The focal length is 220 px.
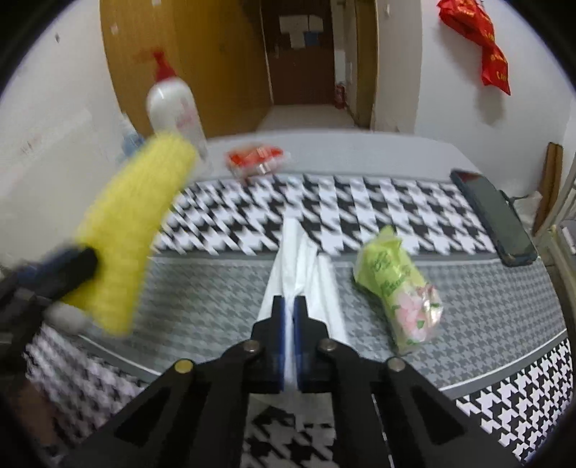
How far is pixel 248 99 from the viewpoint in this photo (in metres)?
2.02

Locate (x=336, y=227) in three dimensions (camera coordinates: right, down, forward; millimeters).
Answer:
(44, -16, 199)

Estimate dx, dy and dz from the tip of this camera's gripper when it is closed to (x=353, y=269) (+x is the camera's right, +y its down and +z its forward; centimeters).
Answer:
(4.6, -1.9, 2.5)

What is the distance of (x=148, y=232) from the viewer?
0.302 feet

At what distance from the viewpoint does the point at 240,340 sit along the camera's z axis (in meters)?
0.14

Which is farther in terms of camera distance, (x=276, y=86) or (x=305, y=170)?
(x=276, y=86)

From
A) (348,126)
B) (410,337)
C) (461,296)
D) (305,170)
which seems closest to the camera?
(410,337)

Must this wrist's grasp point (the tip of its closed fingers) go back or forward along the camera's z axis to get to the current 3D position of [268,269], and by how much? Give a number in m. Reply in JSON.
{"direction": "forward", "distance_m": 0.046}

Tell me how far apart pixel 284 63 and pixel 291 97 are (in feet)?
2.02

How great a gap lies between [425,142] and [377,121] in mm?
1581

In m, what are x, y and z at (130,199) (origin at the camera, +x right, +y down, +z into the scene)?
(-0.076, -0.022, 0.085)

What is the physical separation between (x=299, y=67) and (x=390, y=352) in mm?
3774

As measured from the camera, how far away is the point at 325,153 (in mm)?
295

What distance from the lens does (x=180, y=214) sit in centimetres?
23.7

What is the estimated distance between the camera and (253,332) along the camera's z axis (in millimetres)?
91

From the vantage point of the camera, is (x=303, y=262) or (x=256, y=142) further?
(x=256, y=142)

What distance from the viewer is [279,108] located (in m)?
3.11

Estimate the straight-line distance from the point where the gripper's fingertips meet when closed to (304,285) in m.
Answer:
0.01

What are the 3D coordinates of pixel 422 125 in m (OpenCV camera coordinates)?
(0.721, -0.645, 0.897)

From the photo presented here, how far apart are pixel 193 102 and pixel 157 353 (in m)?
0.29

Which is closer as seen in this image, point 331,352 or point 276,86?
point 331,352

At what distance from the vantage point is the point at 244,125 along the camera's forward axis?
2.02 meters

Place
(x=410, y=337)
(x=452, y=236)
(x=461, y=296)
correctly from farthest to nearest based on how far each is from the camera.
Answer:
1. (x=452, y=236)
2. (x=461, y=296)
3. (x=410, y=337)

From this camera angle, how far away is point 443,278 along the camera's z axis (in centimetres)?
15.0

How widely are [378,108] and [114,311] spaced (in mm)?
2001

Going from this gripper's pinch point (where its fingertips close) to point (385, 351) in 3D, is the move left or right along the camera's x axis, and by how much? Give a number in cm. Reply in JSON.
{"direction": "right", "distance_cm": 6.2}

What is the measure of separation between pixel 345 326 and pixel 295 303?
0.05 metres
